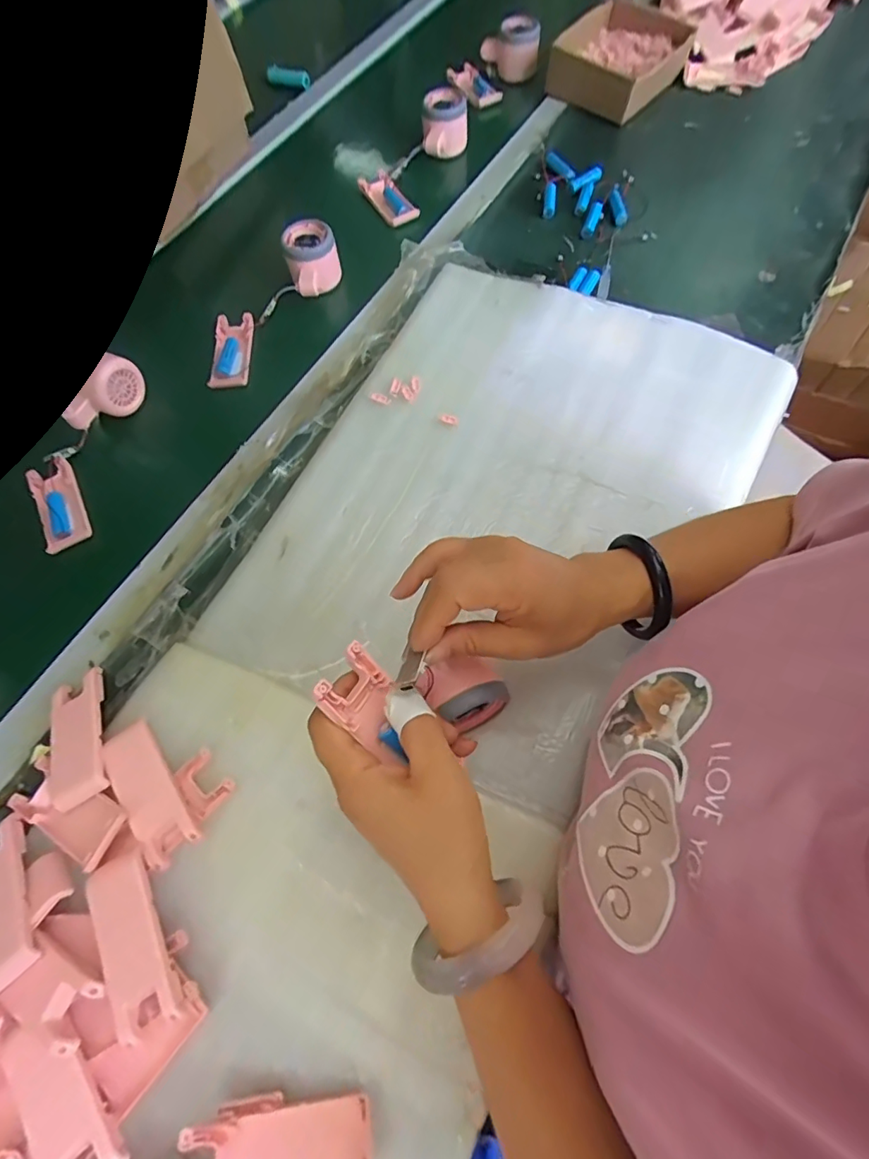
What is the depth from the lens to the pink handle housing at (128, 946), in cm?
31.9
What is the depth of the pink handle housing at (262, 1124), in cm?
28.1
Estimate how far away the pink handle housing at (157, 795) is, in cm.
35.9
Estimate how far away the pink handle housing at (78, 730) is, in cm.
37.8
